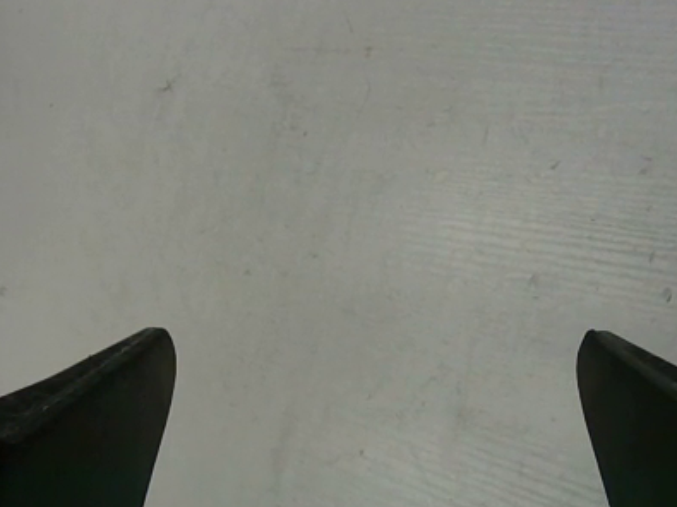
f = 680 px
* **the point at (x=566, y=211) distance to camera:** 10.9 inches
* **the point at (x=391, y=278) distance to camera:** 12.5 inches
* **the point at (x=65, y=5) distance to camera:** 18.5 inches
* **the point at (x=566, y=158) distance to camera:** 11.0 inches
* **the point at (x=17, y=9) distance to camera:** 19.6 inches
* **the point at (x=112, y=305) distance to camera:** 16.2 inches
